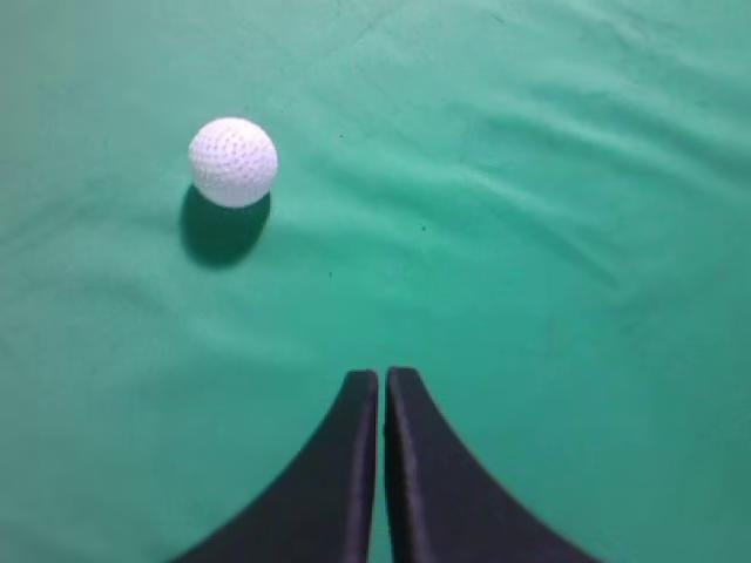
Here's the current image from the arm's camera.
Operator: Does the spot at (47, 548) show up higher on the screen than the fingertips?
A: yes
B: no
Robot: B: no
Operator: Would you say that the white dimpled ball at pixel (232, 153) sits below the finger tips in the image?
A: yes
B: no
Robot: B: no
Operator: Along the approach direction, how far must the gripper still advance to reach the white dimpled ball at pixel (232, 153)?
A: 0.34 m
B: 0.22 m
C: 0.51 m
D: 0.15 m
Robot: D: 0.15 m
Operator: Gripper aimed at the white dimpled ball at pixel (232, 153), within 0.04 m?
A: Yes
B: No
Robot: B: No
